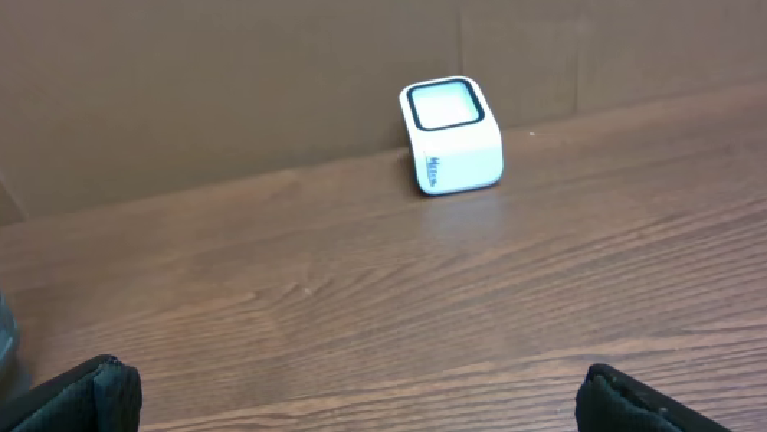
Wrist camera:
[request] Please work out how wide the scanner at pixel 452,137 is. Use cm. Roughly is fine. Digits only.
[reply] 9
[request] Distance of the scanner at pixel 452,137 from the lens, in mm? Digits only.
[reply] 472
